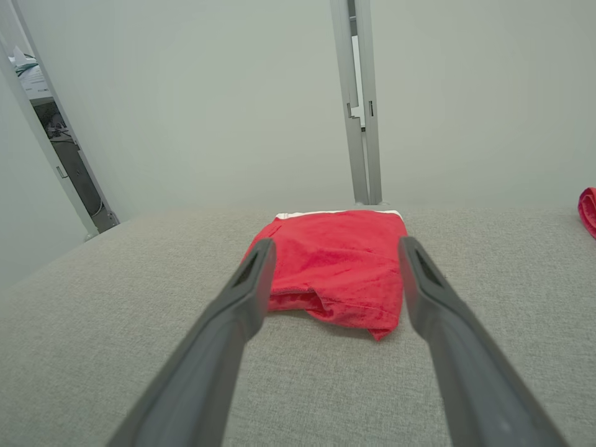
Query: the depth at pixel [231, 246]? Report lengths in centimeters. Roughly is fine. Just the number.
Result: 45
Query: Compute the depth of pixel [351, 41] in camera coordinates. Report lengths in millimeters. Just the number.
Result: 673
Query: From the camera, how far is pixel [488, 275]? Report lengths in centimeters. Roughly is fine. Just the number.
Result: 29
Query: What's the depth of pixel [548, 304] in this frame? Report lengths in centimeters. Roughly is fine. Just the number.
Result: 25
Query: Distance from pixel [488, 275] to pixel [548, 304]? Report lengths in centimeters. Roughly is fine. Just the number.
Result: 6
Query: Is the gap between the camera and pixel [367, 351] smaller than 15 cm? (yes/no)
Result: no
